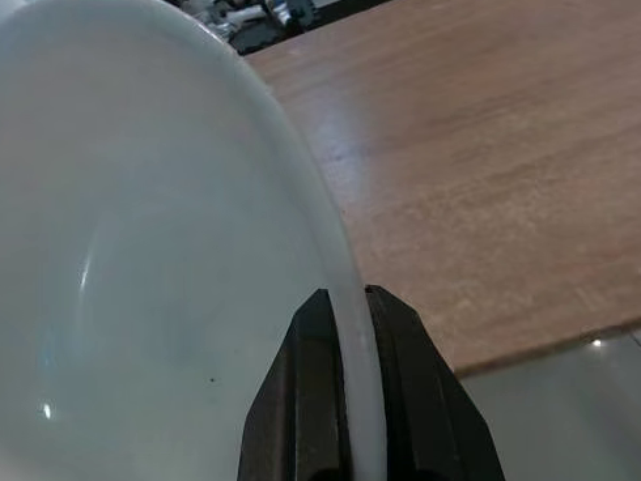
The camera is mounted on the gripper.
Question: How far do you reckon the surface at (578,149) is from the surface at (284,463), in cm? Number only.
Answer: 30.6

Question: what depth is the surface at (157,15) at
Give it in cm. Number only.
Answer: 8.5

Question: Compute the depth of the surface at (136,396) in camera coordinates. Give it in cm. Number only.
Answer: 13.5

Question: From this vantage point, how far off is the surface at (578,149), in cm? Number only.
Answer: 31.9

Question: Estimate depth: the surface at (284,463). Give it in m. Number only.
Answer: 0.066

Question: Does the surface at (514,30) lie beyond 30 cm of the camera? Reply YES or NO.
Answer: YES

